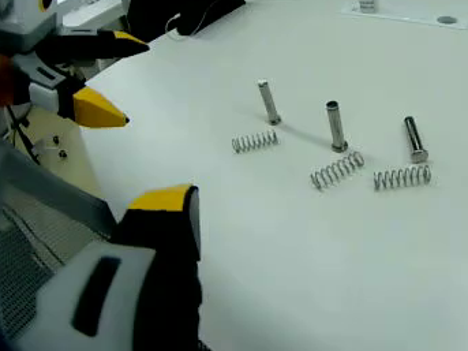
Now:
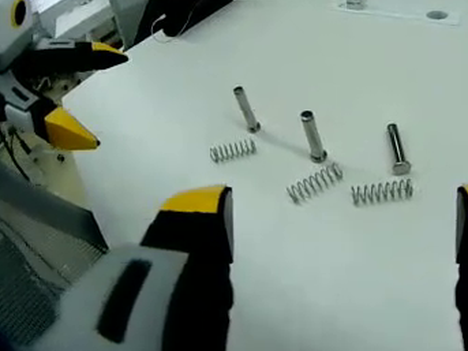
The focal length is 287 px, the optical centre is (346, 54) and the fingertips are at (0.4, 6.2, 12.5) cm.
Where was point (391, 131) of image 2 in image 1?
[408, 123]
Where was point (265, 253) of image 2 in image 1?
[286, 239]
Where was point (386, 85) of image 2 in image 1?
[401, 82]
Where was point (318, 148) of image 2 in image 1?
[340, 138]
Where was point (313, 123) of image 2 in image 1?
[337, 113]
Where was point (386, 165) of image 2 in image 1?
[404, 154]
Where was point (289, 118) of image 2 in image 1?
[310, 111]
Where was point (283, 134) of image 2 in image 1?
[303, 126]
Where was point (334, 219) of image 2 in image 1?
[355, 205]
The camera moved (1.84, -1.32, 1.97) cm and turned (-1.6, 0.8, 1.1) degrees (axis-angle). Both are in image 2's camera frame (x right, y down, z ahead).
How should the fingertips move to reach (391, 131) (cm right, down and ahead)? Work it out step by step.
Match in image 1: (408, 123)
Lens distortion: small
Corrected for the turn = (408, 123) rotated by (1.6, -0.8, -1.1) degrees = (405, 113)
Parallax in y = 113 - 131 = -18 px
Pixels from centre = 113 - 54 = 59 px
Depth = (focal length × move down - pixels from centre × move ahead) / parallax = (287 × (-1.32) - 59 × 1.97) / (-18) = (-378.84 - 116.23) / (-18) = -495.07 / (-18) = 27.5 cm
Right of the camera ≈ 4.5 cm
Down from the camera ≈ 7.5 cm
From the fingertips = (right, down, depth) - fingertips = (4.5, 7.5, 27.5) - (0.4, 6.2, 12.5) = (4.1, 1.3, 15.0) cm
Between the fingers? no
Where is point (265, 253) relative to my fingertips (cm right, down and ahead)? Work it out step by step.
Match in image 1: (286, 239)
Lens distortion: too large to triangulate
Estimated depth ≈ 18.5 cm
Right of the camera ≈ -6.6 cm
Down from the camera ≈ 16.0 cm
From the fingertips = (right, down, depth) - fingertips = (-6.6, 16.0, 18.5) - (0.4, 6.2, 12.5) = (-7.0, 9.8, 6.0) cm
Between the fingers? no
